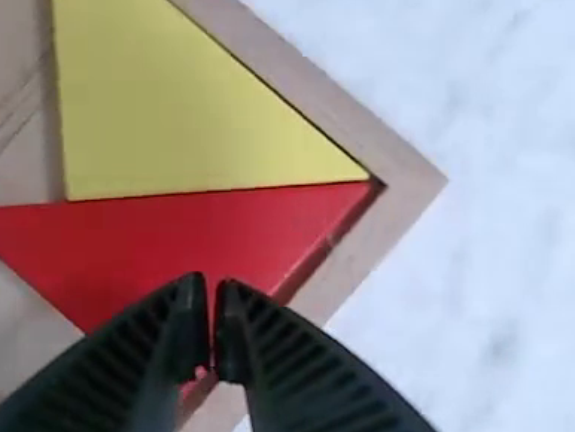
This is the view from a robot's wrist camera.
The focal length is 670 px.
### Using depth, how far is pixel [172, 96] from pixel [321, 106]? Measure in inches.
Just about 1.5 in.

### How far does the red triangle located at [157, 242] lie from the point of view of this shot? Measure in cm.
About 16.8 cm from the camera.

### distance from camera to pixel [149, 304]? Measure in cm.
It's 12.0 cm away.

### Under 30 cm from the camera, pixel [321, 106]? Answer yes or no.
Yes.

